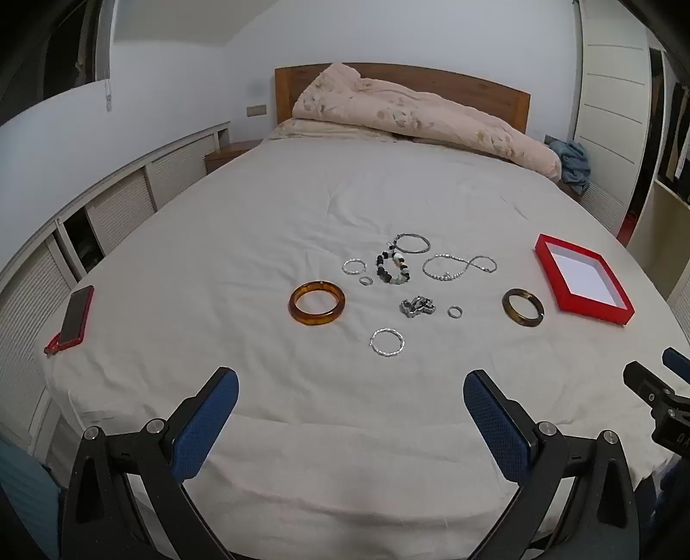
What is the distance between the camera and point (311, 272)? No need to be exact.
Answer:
0.41 meters from the camera.
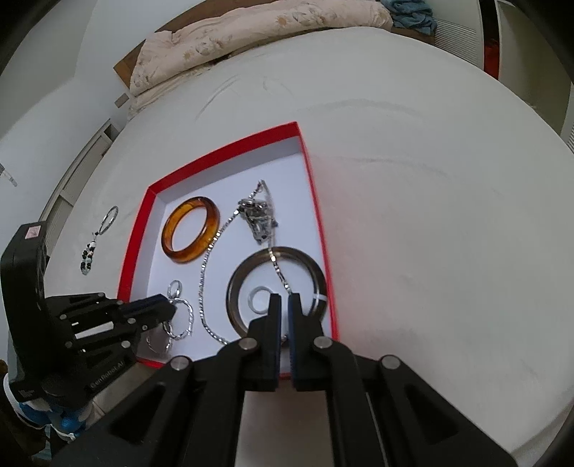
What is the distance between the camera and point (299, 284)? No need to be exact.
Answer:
0.15 meters from the camera.
